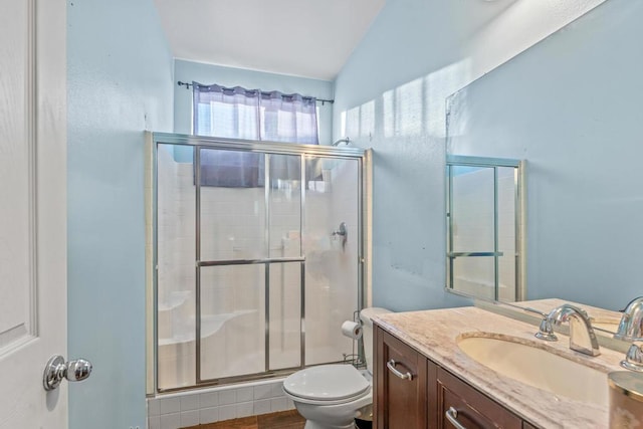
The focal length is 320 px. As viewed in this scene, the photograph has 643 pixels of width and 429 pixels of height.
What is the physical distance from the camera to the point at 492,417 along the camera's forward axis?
2.15 feet

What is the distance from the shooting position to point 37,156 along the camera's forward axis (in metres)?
0.58

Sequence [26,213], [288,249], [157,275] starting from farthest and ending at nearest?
[288,249]
[157,275]
[26,213]

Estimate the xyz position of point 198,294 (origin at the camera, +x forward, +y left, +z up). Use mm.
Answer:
(2180, 826, -540)

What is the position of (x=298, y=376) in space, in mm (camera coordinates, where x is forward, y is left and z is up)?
(1750, 122, -872)

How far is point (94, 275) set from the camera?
110 cm

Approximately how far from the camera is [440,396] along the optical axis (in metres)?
0.82

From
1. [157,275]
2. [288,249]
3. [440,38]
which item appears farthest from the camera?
[288,249]

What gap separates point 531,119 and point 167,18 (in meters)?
2.40

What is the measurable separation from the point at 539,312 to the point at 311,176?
1.71 metres

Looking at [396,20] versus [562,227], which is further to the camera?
[396,20]

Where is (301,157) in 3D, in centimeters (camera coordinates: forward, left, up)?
(240, 15, 42)

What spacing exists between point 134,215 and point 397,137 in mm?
1558

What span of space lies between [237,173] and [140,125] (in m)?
0.68

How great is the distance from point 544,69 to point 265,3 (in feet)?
5.87

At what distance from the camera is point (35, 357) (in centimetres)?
57

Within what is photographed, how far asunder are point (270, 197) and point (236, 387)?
128 cm

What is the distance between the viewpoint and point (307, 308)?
8.03 ft

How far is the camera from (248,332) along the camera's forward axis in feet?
7.66

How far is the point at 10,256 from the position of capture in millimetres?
509

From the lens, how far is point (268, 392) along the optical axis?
7.05 feet

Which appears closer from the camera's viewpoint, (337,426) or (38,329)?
(38,329)

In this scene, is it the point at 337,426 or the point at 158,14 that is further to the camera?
the point at 158,14
